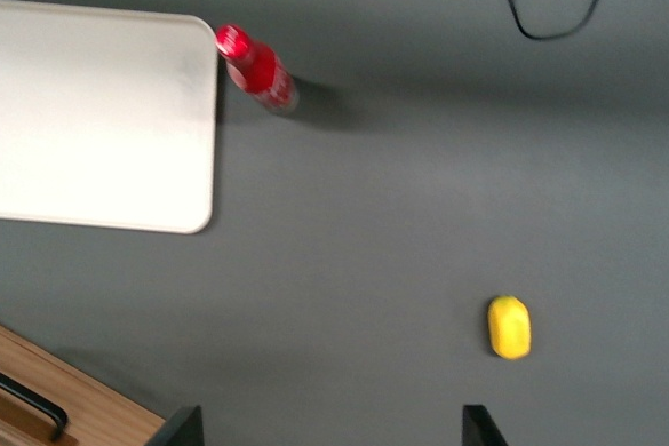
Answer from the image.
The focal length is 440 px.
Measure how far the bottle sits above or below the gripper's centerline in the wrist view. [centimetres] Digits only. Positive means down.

-20.1

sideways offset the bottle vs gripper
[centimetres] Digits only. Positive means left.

8.6

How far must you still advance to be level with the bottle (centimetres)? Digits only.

29.1

